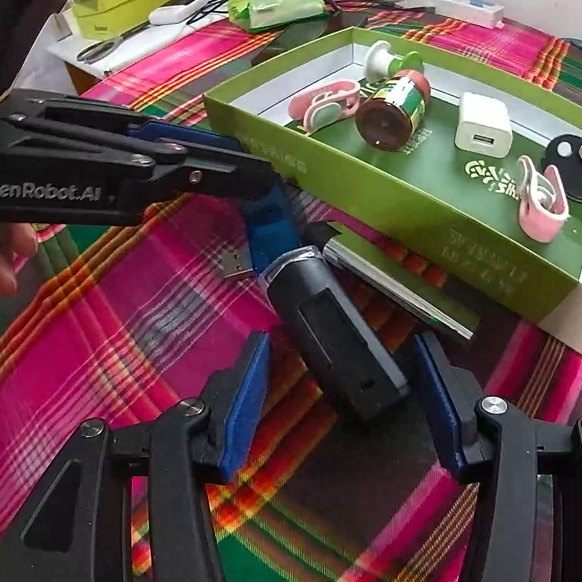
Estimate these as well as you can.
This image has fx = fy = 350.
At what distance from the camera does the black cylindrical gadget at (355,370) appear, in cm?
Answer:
The z-distance from the camera to the black cylindrical gadget at (355,370) is 10.3 cm.
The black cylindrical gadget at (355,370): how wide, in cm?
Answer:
A gripper closing on the black cylindrical gadget at (355,370) needs an opening of about 2.3 cm.
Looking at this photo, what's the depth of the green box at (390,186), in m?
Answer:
From the viewpoint of this photo, the green box at (390,186) is 0.131 m away.
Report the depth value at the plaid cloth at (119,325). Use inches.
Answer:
From the lens, the plaid cloth at (119,325) is about 5.2 in away.
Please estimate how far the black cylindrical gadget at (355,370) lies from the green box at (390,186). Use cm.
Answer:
From the black cylindrical gadget at (355,370) to the green box at (390,186) it is 6.9 cm.
